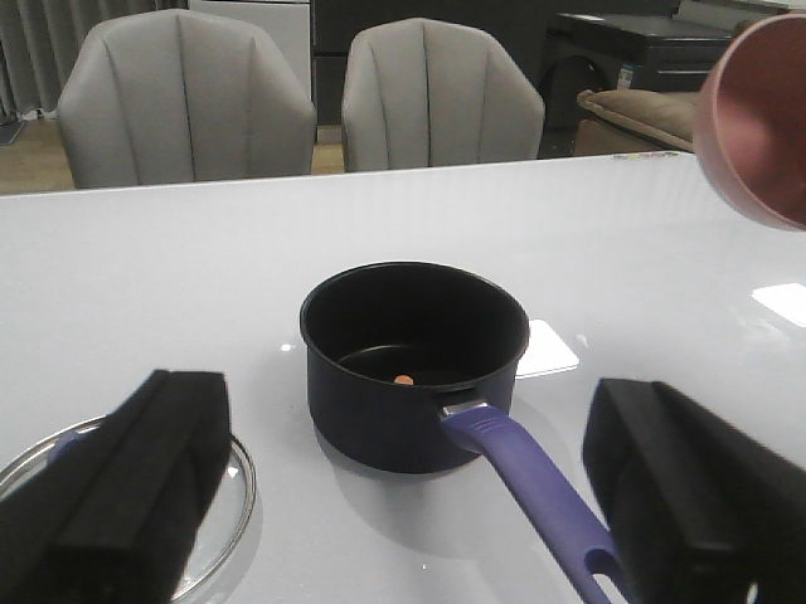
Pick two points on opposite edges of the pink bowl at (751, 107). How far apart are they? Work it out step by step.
True size ≈ 11.4 cm
Opposite edges: (749, 28), (749, 217)
Size in pixels = 217 - 28 = 189 px
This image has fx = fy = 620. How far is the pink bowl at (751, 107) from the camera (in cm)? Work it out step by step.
Distance = focal length · true size / size in pixels = 620 · 11.4 / 189 = 37.4 cm
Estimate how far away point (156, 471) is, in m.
0.08
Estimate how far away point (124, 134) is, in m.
1.24
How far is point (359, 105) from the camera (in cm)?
130.6
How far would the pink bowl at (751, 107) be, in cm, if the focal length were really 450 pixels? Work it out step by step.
Distance = focal length · true size / size in pixels = 450 · 11.4 / 189 = 27.1 cm
